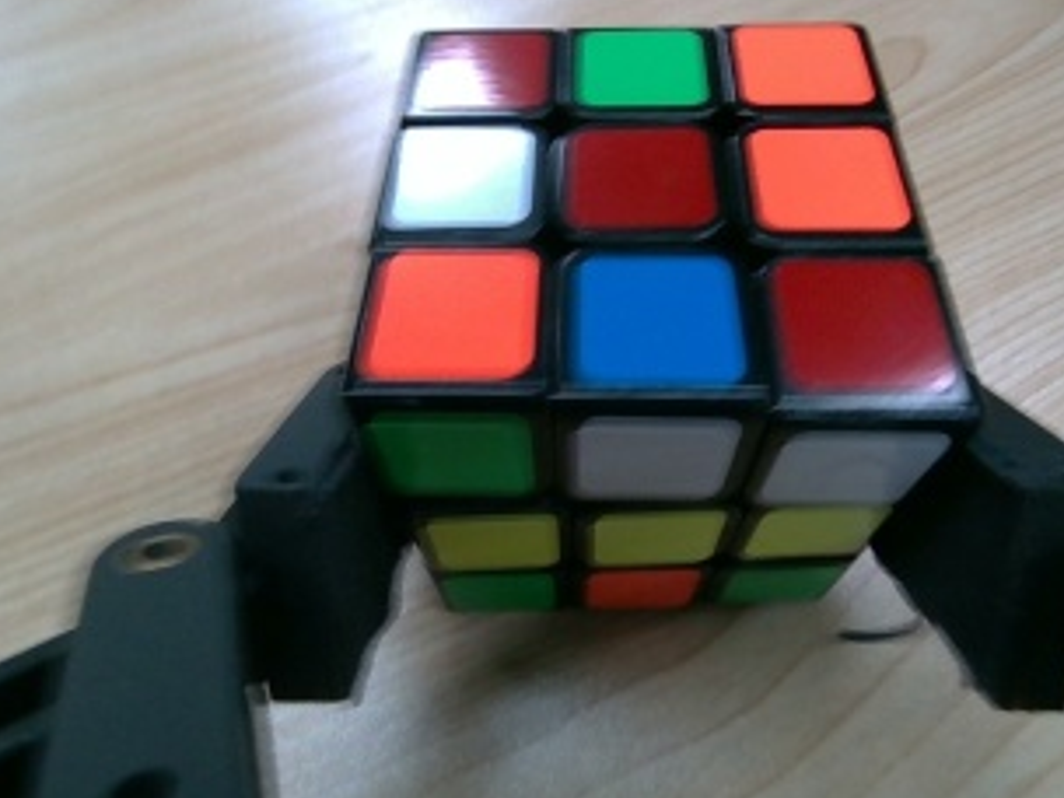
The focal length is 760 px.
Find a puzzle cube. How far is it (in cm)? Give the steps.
Pixel: (656, 302)
Endpoints: (357, 324), (951, 310)
Span in the image = √((951 − 357)² + (324 − 310)²) = 594 px
Physical span ≈ 5.3 cm
Distance from the camera = focal length × physical span / span in the image = 760 × 5.3 / 594 = 6.8 cm
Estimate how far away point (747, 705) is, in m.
0.103
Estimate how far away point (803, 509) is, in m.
0.076
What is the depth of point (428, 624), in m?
0.111
